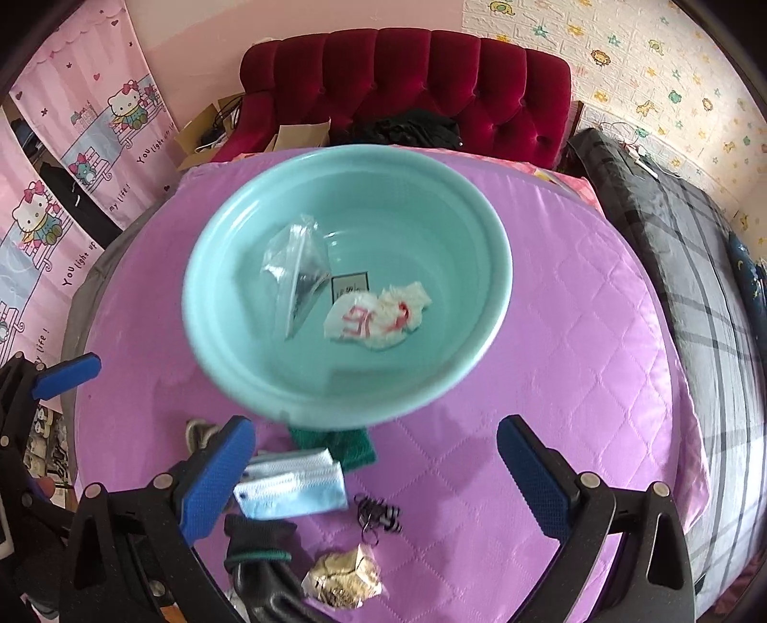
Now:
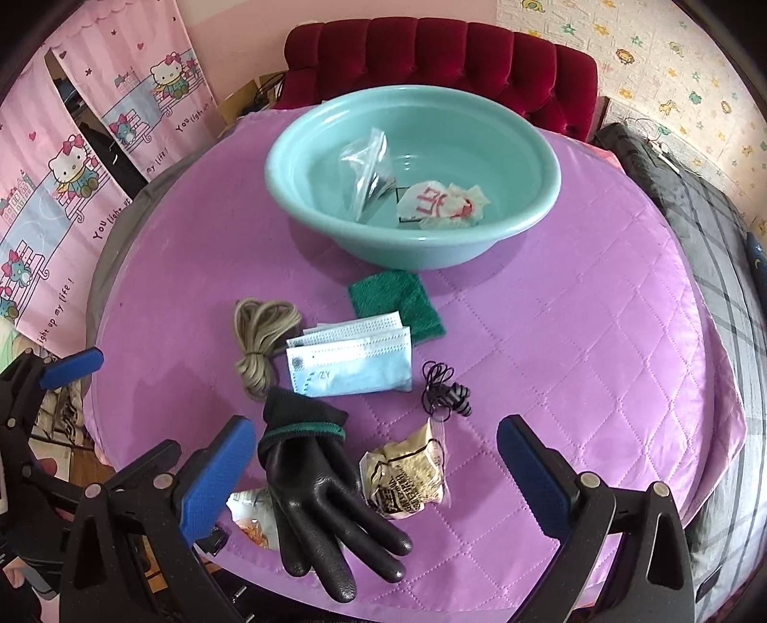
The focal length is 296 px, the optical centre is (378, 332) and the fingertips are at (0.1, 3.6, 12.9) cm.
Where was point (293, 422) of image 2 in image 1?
[246, 550]
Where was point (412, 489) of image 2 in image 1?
[347, 597]
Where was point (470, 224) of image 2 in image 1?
[407, 334]
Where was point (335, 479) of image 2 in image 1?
[286, 592]
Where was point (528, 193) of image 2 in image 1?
[474, 305]
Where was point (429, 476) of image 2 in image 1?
[361, 588]
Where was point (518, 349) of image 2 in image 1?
[453, 467]
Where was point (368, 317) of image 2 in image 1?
[302, 451]
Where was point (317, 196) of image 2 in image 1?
[248, 298]
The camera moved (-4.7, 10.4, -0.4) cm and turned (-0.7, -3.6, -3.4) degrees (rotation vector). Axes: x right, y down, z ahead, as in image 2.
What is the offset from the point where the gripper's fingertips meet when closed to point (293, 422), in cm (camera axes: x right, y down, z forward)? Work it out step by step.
Match in image 1: (246, 550)
Lens distortion: too large to triangulate
Depth ≈ 17.9 cm
Right of the camera ≈ -5.5 cm
Down from the camera ≈ 5.8 cm
From the fingertips = (right, down, depth) − fingertips = (-5.5, 5.8, 17.9) − (0.1, 3.6, 12.9) = (-5.6, 2.2, 5.0) cm
Between the fingers? no
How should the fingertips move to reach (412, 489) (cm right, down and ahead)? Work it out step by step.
Match in image 1: (347, 597)
Lens distortion: too large to triangulate
Depth ≈ 17.1 cm
Right of the camera ≈ 2.2 cm
Down from the camera ≈ 10.1 cm
From the fingertips = (right, down, depth) − fingertips = (2.2, 10.1, 17.1) − (0.1, 3.6, 12.9) = (2.1, 6.5, 4.2) cm
Between the fingers? no
